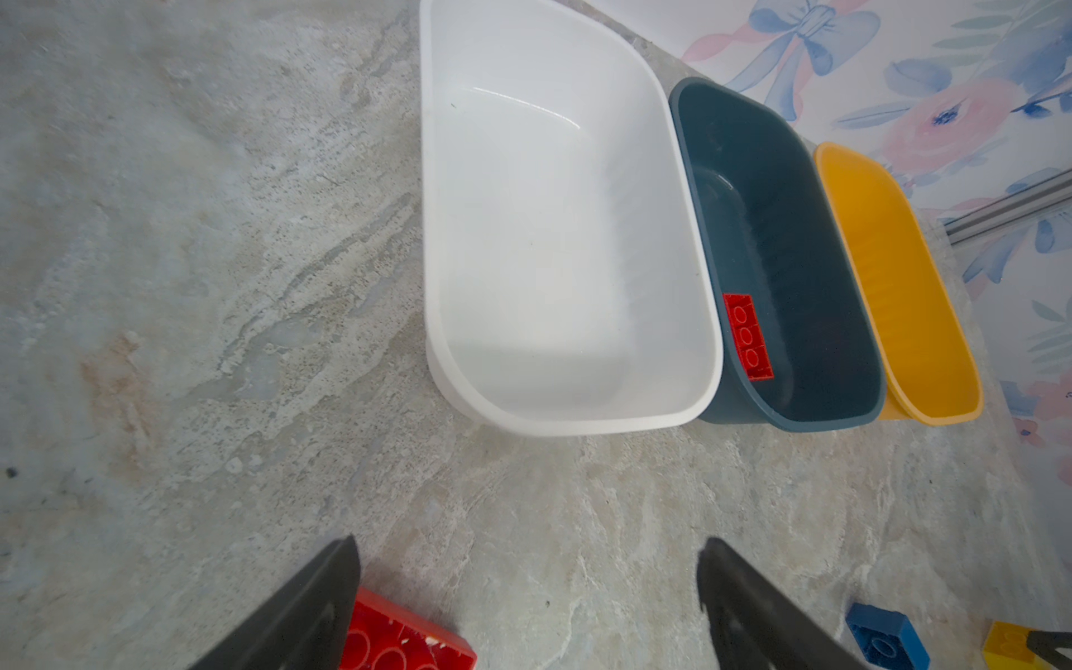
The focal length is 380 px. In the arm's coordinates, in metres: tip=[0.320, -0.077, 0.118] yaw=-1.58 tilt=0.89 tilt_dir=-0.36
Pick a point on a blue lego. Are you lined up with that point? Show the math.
Blue lego: pixel (884, 631)
Going straight down, the gripper lands at: (439, 527)
Error right in the picture ≈ 0.312 m
Error up in the picture ≈ -0.074 m
Picture right, in the arm's axes = (cos(yaw), sin(yaw)) = (cos(-1.58), sin(-1.58)) = (-0.009, -1.000)
Picture up, in the arm's axes = (-sin(yaw), cos(yaw)) = (1.000, -0.009)
Move = error right * picture right + error up * picture up = 0.312 * (-0.009, -1.000) + (-0.074) * (1.000, -0.009) = (-0.077, -0.311) m
Goal = tip + move = (0.320, -0.077) + (-0.077, -0.311) = (0.243, -0.388) m
Length of the move = sqrt((-0.077)^2 + (-0.311)^2) = 0.320 m
Lined up (within 0.02 m)? 0.320 >= 0.02, so no
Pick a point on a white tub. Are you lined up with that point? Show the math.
White tub: pixel (571, 322)
Going straight down, the gripper lands at: (439, 527)
Error right in the picture ≈ 0.077 m
Error up in the picture ≈ 0.113 m
Picture right, in the arm's axes = (cos(yaw), sin(yaw)) = (cos(-1.58), sin(-1.58)) = (-0.009, -1.000)
Picture up, in the arm's axes = (-sin(yaw), cos(yaw)) = (1.000, -0.009)
Move = error right * picture right + error up * picture up = 0.077 * (-0.009, -1.000) + 0.113 * (1.000, -0.009) = (0.112, -0.078) m
Goal = tip + move = (0.320, -0.077) + (0.112, -0.078) = (0.432, -0.155) m
Length of the move = sqrt(0.112^2 + (-0.078)^2) = 0.136 m
Lined up (within 0.02 m)? 0.136 >= 0.02, so no
